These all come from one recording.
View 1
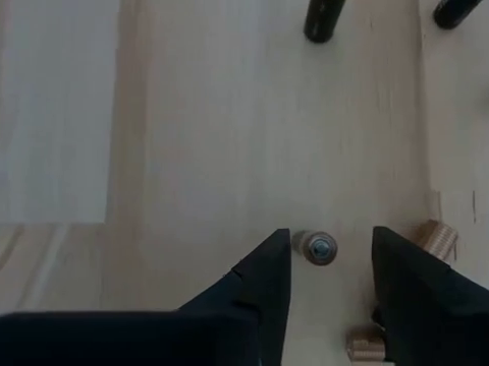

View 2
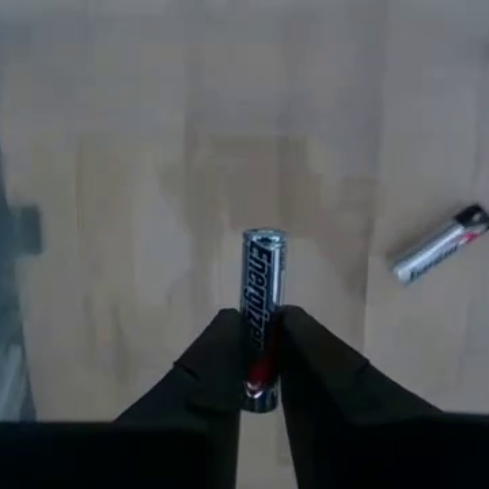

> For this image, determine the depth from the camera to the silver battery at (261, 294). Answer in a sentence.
The image puts the silver battery at (261, 294) at a depth of 3.8 inches.
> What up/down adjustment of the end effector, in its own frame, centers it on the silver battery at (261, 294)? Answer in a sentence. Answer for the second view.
On the wrist cam picture, the silver battery at (261, 294) is away from where the fingers aim, vertically, by 0.5 inches up.
